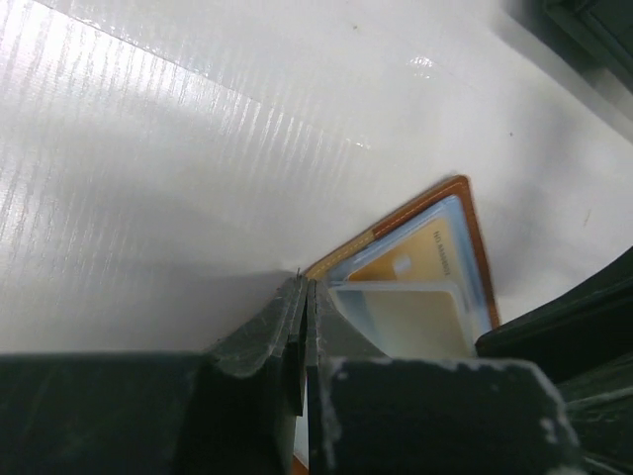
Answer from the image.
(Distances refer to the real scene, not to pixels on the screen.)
**Question:** The spot at pixel (x=5, y=165) to the spot at pixel (x=151, y=184), how far?
**Answer:** I get 3.9 centimeters.

**Question:** Depth reading at the spot at pixel (x=200, y=62)?
**Answer:** The camera is 12.6 centimeters from the spot at pixel (x=200, y=62).

**Question:** I need to know if the spot at pixel (x=5, y=165) is closer than 4.4 centimeters to the camera. Return a boolean.
**Answer:** False

**Question:** Along the viewing direction, how far away is the spot at pixel (x=590, y=454)?
**Answer:** About 11.2 centimeters from the camera.

**Question:** Find the depth of the spot at pixel (x=198, y=146).
**Answer:** The spot at pixel (x=198, y=146) sits about 13.2 centimeters away.

